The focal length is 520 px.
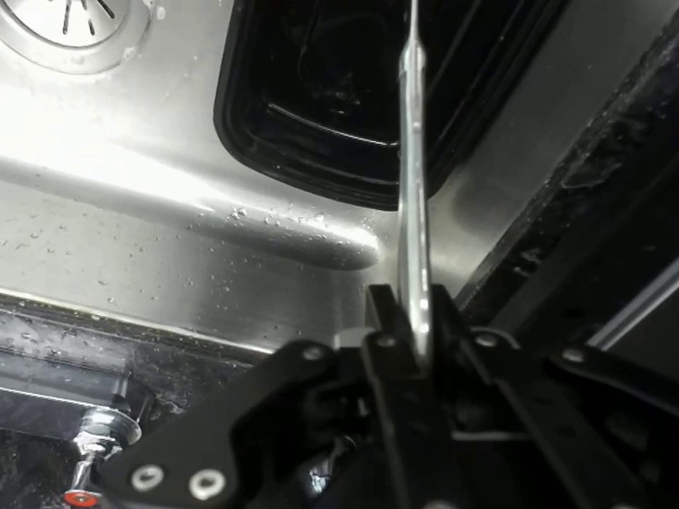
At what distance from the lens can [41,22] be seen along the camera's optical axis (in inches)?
12.79

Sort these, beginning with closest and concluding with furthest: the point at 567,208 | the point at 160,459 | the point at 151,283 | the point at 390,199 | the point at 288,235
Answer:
1. the point at 160,459
2. the point at 567,208
3. the point at 151,283
4. the point at 390,199
5. the point at 288,235

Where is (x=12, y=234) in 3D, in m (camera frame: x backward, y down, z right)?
(-0.313, -0.012, -0.202)

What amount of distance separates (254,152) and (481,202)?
5.84 inches

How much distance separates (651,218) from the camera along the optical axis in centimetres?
18.6

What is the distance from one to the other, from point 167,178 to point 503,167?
0.758ft

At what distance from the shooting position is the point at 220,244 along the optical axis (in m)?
0.38

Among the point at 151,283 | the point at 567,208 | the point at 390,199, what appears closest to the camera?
the point at 567,208

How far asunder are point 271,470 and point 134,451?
0.03 meters

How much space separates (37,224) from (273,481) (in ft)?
0.96

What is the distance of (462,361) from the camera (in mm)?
130

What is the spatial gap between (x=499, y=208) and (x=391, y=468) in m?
0.23

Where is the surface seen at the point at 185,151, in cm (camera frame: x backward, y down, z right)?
(-36.9, -7.4, -11.1)

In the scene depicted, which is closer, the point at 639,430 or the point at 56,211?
the point at 639,430

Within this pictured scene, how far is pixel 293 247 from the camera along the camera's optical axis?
0.41m

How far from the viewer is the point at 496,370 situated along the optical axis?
0.375 feet

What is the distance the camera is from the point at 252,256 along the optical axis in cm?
38.3

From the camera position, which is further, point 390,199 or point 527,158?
point 390,199

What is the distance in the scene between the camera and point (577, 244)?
8.40 inches

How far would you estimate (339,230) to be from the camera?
406 millimetres

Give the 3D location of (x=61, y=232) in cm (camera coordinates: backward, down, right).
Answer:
(-32.9, -1.4, -18.0)

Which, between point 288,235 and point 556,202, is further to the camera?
point 288,235

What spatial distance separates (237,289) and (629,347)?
0.24 meters
